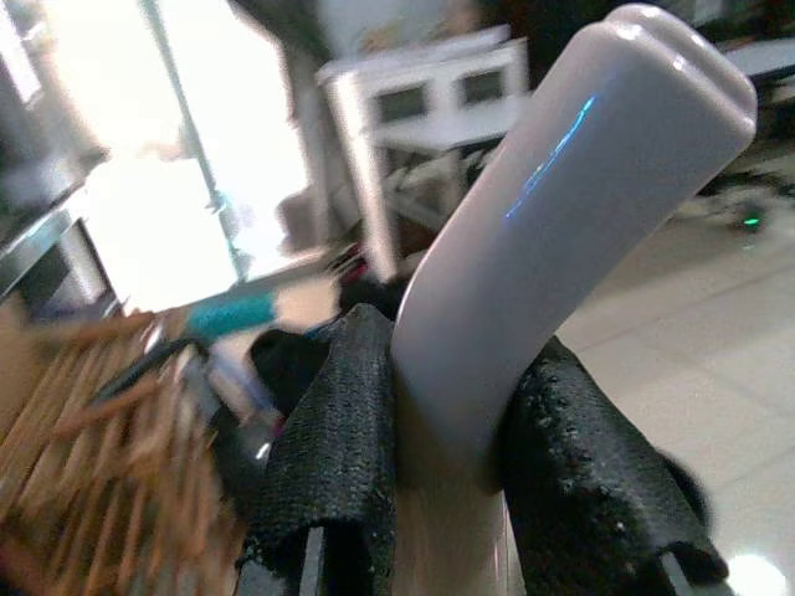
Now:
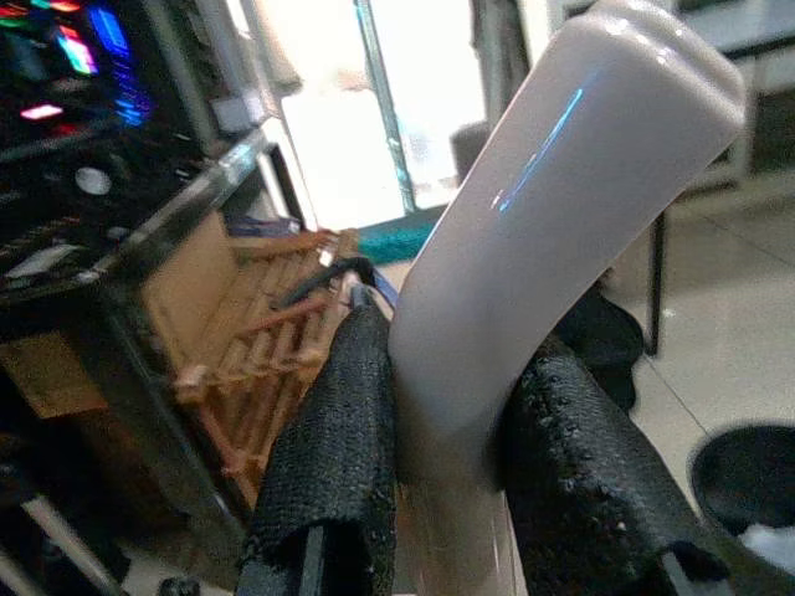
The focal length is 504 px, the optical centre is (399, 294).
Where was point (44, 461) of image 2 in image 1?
out of view
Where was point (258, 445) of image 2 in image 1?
[82, 570]
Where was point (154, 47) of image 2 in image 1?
out of view
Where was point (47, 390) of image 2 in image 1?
out of view
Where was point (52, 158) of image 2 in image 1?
out of view
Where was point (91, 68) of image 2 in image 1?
out of view
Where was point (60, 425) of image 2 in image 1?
out of view
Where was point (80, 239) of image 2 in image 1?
out of view
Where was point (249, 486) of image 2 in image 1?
out of view
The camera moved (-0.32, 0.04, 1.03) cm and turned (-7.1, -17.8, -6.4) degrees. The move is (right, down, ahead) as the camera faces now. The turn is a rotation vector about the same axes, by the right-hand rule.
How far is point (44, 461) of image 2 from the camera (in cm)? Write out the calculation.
Same point in image 1: out of view, so can't triangulate
Estimated depth ≈ 90.0 cm
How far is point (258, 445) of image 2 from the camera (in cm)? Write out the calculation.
Same point in image 1: (82, 570)
Lens distortion: small
Corrected for the turn = (82, 570) rotated by (7.1, 17.8, 6.4) degrees = (260, 442)
Shift in y = 442 - 445 = -3 px, too small to triangulate
Estimated depth ≈ 93.5 cm
